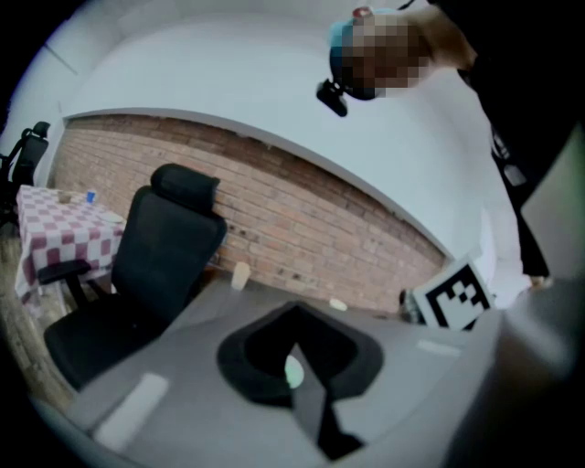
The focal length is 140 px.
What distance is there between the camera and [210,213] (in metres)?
0.510

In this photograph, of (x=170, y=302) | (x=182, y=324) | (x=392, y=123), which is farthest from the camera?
(x=392, y=123)

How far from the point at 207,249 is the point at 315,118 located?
2.388 ft

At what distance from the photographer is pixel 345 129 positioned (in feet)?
1.774

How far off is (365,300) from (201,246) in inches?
37.28

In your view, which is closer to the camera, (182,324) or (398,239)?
(182,324)

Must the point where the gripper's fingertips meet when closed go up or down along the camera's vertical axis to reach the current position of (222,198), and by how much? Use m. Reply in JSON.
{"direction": "up", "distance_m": 0.218}

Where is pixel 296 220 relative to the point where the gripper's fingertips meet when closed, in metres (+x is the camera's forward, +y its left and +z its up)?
(0.554, -0.014, 0.116)

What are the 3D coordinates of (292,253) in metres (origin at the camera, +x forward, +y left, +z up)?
(0.671, -0.004, -0.098)

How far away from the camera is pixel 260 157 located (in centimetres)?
61.4

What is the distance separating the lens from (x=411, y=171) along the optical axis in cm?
63.0

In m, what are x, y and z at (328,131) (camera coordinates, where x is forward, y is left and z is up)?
(0.528, -0.165, 0.464)

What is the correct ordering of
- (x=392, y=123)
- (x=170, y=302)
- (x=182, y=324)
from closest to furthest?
(x=182, y=324)
(x=170, y=302)
(x=392, y=123)

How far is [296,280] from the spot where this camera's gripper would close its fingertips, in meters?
0.601

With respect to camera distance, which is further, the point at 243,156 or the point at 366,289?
the point at 366,289

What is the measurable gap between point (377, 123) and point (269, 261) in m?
0.956

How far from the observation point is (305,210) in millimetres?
669

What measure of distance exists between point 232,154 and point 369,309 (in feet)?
3.987

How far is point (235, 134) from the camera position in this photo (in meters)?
0.581

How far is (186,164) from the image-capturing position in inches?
21.67

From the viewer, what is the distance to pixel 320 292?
0.711 metres

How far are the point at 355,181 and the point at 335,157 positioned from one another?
6.27 inches

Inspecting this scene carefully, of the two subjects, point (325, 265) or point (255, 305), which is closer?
point (255, 305)

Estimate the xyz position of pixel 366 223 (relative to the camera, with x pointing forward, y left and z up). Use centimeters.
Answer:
(73.4, -42.4, 5.9)

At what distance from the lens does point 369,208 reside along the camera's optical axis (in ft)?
2.404

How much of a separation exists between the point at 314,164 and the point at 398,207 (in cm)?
52.0

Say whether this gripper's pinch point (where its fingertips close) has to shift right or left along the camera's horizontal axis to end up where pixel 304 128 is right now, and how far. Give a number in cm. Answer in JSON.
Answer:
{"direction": "right", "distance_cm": 4.7}
